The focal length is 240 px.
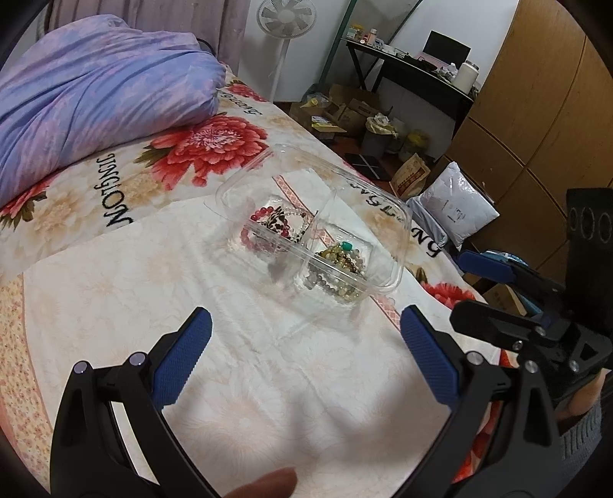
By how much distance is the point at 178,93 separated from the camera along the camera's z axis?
1.184ft

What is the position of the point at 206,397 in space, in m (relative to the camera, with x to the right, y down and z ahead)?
(-0.095, 0.144, 0.178)

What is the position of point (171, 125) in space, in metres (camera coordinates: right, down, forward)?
(-0.291, -0.265, 0.404)

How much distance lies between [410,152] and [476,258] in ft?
5.618

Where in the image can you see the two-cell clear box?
(399,230)

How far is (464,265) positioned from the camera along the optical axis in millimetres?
174

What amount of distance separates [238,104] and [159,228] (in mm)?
529

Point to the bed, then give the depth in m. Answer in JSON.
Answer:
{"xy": [115, 291], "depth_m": 0.205}

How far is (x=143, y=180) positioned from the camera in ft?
1.017

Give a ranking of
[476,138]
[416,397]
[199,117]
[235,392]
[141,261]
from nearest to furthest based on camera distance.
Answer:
[235,392]
[416,397]
[141,261]
[199,117]
[476,138]

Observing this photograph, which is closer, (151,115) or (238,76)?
(151,115)

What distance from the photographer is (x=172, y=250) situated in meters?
0.256

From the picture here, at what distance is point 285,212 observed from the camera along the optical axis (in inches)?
13.27

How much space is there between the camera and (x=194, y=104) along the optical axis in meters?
0.390

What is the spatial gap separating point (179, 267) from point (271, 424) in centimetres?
19.7

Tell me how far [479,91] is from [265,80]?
1.359 metres

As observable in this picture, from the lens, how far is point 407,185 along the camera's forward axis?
1.221 meters

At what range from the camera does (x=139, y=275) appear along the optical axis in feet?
0.744

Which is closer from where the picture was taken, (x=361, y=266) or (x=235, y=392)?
(x=235, y=392)
